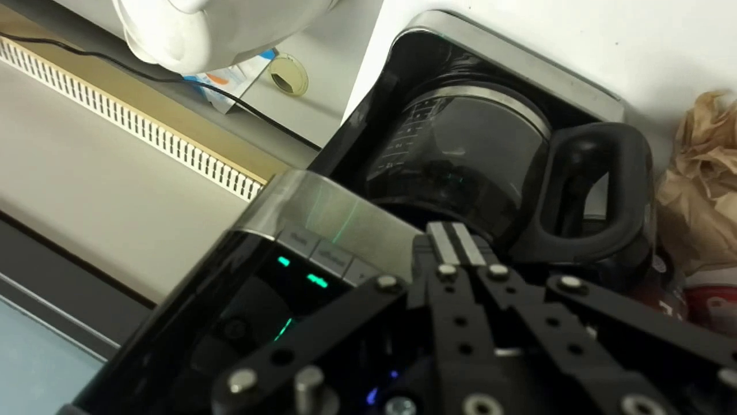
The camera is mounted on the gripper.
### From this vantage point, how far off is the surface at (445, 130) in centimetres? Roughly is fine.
30 centimeters

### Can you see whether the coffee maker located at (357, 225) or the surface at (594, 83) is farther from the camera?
The surface at (594, 83)

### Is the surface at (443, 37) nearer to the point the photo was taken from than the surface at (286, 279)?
Nope

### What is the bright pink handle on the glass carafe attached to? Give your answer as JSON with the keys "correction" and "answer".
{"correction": "The carafe's handle is black, not bright pink.", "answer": "The black handle is attached to the side of the glass carafe."}

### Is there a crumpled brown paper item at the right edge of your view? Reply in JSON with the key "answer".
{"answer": "yes"}

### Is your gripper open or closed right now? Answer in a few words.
It's closed.

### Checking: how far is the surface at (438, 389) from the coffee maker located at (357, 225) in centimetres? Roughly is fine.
12 centimeters

